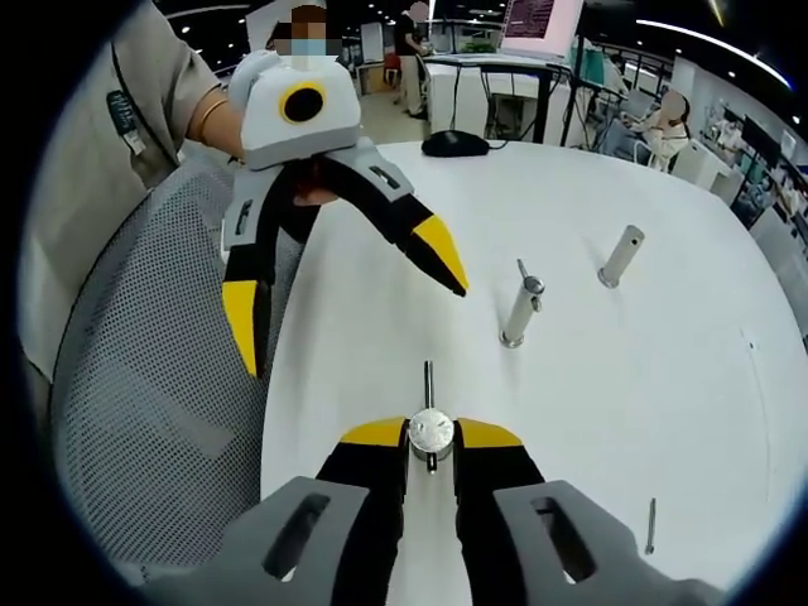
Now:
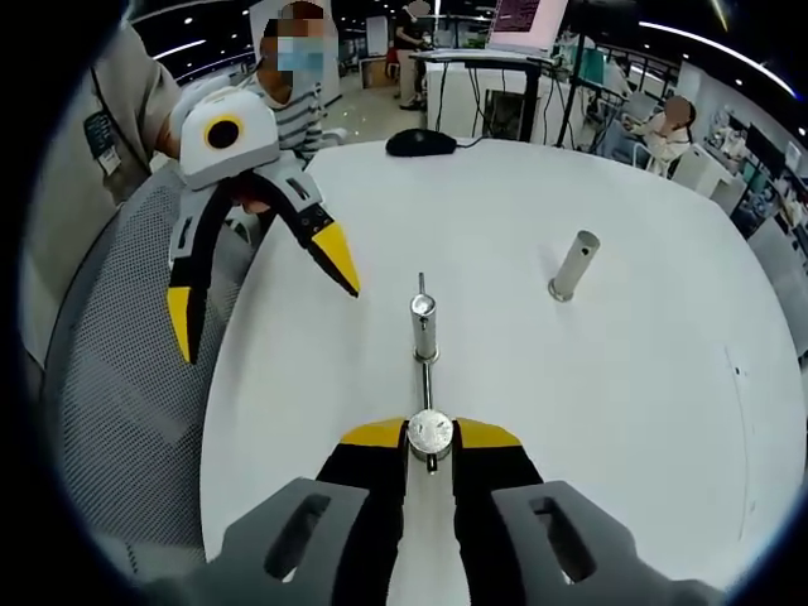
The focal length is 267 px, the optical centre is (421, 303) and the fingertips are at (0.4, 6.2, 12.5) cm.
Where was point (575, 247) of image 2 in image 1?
[625, 238]
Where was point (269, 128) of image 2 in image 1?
[353, 105]
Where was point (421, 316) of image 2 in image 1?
[533, 296]
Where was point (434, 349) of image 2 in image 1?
[522, 333]
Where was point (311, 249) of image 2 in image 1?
[403, 244]
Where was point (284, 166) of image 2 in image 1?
[363, 152]
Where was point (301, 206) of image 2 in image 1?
[393, 196]
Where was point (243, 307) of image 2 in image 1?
[297, 307]
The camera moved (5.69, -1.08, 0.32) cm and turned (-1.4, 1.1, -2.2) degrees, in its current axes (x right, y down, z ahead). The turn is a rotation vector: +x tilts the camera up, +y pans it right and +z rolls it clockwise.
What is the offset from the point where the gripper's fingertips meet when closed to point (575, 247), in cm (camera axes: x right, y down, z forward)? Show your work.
In image 1: (625, 238)
Lens distortion: too large to triangulate
Depth by eye ~ 17.0 cm
Right of the camera ~ 11.4 cm
Down from the camera ~ -4.2 cm
From the fingertips = (right, down, depth) - fingertips = (11.4, -4.2, 17.0) - (0.4, 6.2, 12.5) = (11.0, -10.4, 4.5) cm
Between the fingers? no
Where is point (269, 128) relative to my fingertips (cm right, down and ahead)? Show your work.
In image 1: (353, 105)
Lens distortion: too large to triangulate
Depth by eye ~ 13.6 cm
Right of the camera ~ -10.8 cm
Down from the camera ~ -12.5 cm
From the fingertips = (right, down, depth) - fingertips = (-10.8, -12.5, 13.6) - (0.4, 6.2, 12.5) = (-11.2, -18.7, 1.1) cm
Between the fingers? no
